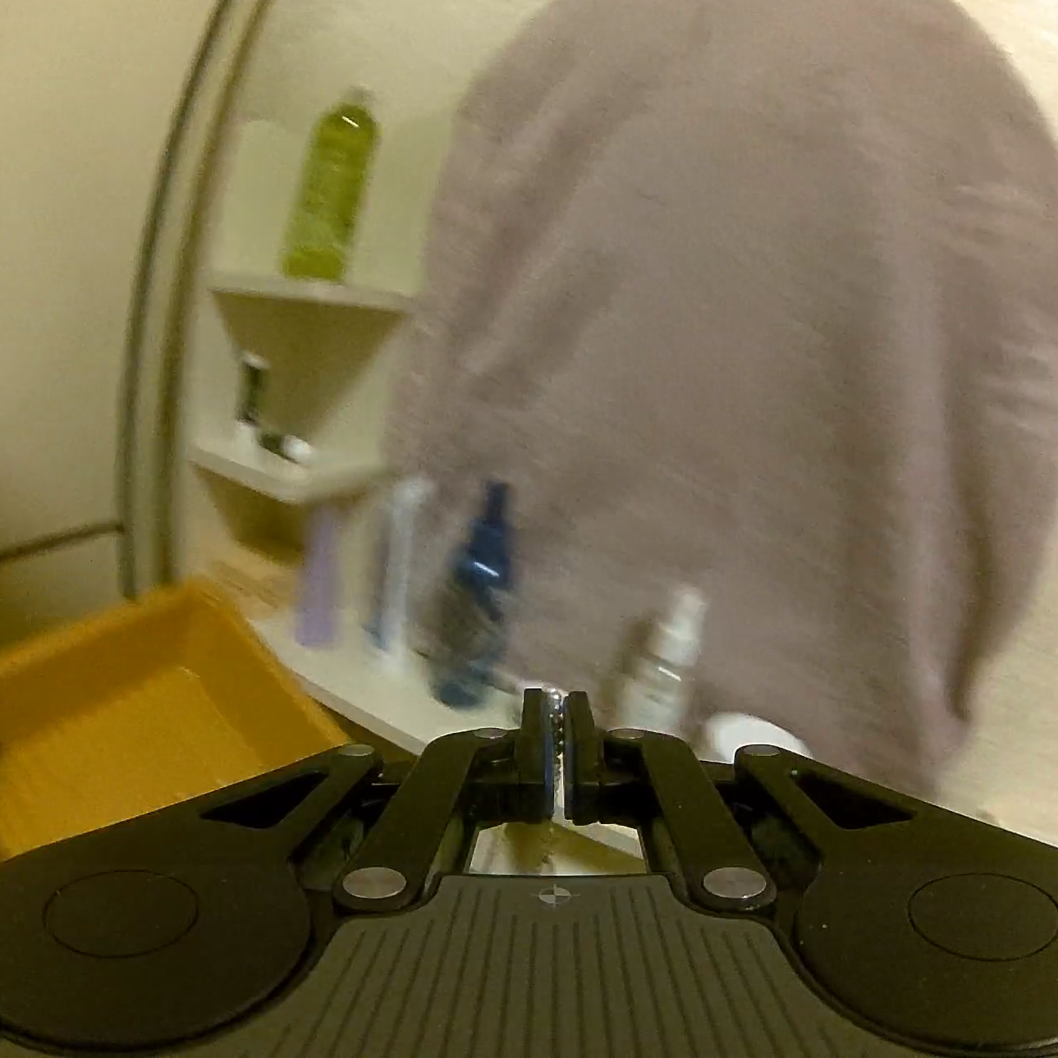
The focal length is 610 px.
| the blue bottle real width (cm) | 4.3 |
| the blue bottle at pixel (474, 597) ↔ the purple tube at pixel (319, 578) distance (cm) | 12.0 |
| the blue bottle distance to camera (cm) | 37.1 |
